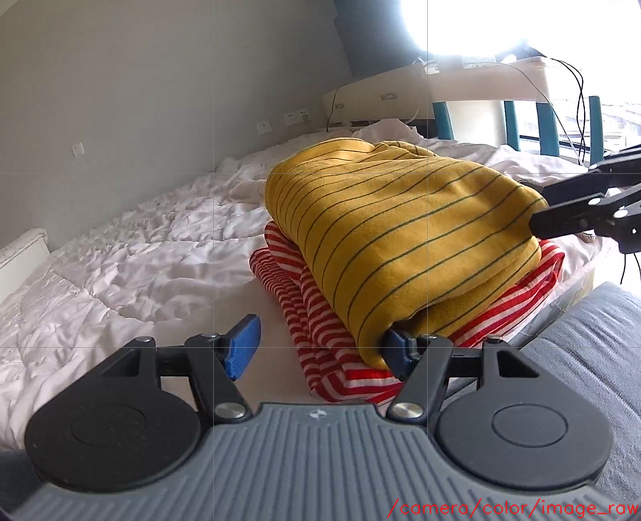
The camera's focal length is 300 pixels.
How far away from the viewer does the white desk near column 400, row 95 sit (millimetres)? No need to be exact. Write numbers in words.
nine hundred fifty-two millimetres

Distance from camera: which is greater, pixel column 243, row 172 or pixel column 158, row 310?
pixel column 243, row 172

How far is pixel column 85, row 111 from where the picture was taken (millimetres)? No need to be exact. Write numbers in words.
one thousand three hundred forty-seven millimetres

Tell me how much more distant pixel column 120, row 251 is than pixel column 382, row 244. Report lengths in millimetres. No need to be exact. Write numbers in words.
five hundred ninety-three millimetres

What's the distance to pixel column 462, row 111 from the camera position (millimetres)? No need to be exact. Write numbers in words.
eight hundred thirty-four millimetres

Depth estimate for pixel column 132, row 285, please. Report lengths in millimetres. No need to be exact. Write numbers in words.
five hundred twenty-one millimetres

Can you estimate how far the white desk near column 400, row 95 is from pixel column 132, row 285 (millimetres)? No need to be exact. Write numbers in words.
one thousand twenty-five millimetres

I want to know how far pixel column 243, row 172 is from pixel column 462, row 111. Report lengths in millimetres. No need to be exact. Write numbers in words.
nine hundred nine millimetres

